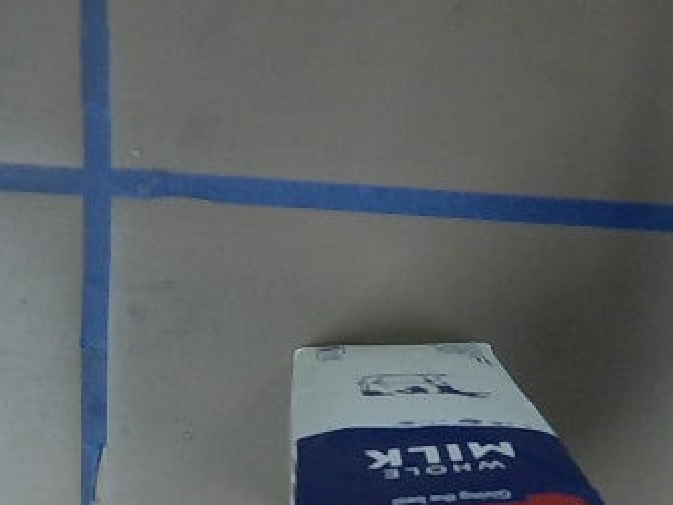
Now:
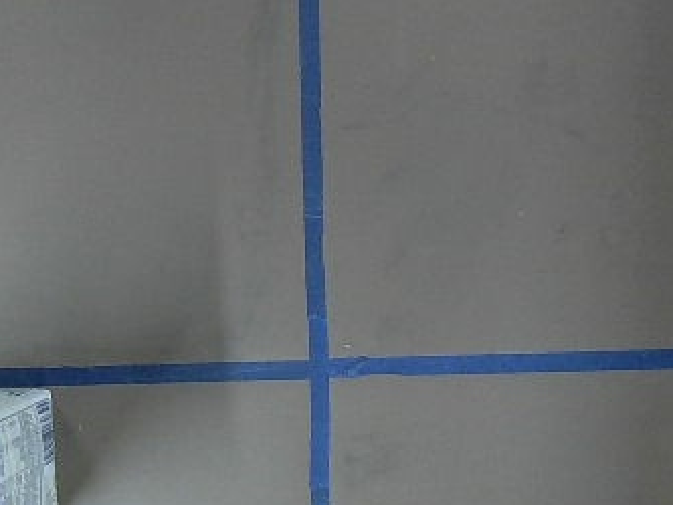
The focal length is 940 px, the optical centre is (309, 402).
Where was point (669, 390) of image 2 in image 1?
[586, 258]
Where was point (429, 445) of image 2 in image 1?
[247, 304]
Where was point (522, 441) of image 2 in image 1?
[376, 310]
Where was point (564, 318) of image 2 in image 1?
[450, 140]
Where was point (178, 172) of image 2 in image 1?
out of view
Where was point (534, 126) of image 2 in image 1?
out of view
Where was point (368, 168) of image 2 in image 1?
out of view
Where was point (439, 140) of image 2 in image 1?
out of view
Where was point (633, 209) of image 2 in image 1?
out of view
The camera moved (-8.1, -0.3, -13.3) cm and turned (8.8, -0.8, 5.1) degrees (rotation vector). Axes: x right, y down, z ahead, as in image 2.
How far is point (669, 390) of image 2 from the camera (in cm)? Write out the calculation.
Same point in image 1: (586, 258)
Lens distortion: small
Corrected for the turn = (586, 258) rotated by (-8.8, 0.8, -5.1) degrees = (589, 379)
Shift in x = 589 − 669 = -80 px
Pixels from centre = 589 − 309 = 280 px
Depth = (focal length × move right − pixels from centre × move ahead) ÷ shift = (940 × (-8.1) − 280 × (-13.3)) ÷ (-80) = (-7614 − (-3724)) ÷ (-80) = -3890 ÷ (-80) = 48.6 cm
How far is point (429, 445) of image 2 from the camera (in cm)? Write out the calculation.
Same point in image 1: (247, 304)
Lens distortion: small
Corrected for the turn = (247, 304) rotated by (-8.8, 0.8, -5.1) degrees = (258, 454)
Shift in x = 258 − 429 = -171 px
Pixels from centre = 258 − 309 = -51 px
Depth = (focal length × move right − pixels from centre × move ahead) ÷ shift = (940 × (-8.1) − (-51) × (-13.3)) ÷ (-171) = (-7614 − 678.3) ÷ (-171) = -8292.3 ÷ (-171) = 48.5 cm
